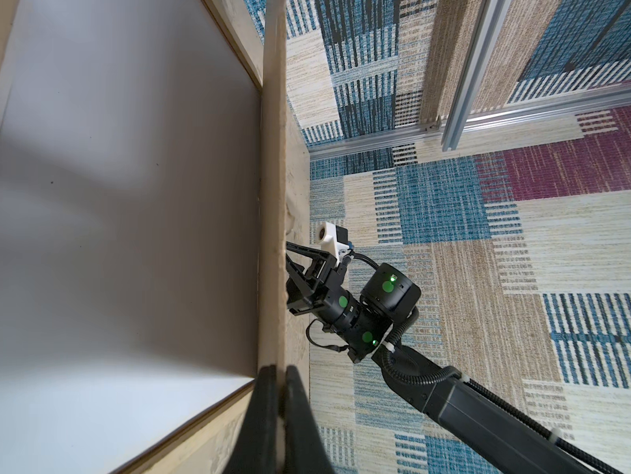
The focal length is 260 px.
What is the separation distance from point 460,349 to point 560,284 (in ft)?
0.765

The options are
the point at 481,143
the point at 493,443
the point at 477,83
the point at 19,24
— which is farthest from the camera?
the point at 481,143

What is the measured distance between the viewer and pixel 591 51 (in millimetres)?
588

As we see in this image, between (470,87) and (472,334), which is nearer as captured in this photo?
(470,87)

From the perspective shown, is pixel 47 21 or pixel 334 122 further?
pixel 334 122

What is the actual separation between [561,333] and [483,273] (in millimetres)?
157

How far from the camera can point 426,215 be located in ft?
2.385

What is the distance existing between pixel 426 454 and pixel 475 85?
2.317ft

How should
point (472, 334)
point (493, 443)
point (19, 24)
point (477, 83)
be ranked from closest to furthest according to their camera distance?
1. point (19, 24)
2. point (493, 443)
3. point (477, 83)
4. point (472, 334)

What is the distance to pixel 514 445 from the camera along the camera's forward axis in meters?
0.330

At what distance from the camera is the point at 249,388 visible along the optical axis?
12.14 inches

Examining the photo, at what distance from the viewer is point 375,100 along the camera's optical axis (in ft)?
2.237

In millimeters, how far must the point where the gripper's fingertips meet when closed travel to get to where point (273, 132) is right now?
87

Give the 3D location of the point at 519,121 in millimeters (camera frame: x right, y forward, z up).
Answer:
(497, 726, 270)

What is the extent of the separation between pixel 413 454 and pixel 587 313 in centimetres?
43.4

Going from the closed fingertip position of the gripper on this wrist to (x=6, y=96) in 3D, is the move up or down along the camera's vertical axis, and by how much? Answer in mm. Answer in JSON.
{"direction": "up", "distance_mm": 98}

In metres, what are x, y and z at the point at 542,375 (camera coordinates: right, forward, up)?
(0.437, 0.595, -0.253)

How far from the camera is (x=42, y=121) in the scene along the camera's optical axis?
0.307ft

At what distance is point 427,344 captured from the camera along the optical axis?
653mm

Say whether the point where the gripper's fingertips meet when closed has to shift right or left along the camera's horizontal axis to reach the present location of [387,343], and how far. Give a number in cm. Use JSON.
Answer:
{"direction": "right", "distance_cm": 10.7}

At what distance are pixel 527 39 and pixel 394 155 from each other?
321 millimetres

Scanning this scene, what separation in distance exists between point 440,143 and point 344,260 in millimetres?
517

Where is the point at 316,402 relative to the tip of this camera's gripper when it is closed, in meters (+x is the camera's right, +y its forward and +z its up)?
(0.010, 0.577, -0.334)

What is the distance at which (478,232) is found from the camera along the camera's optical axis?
68.7 cm

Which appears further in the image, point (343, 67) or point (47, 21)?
point (343, 67)

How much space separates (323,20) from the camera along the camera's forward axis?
49.2cm

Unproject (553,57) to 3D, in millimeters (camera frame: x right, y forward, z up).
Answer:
(473, 597, 338)
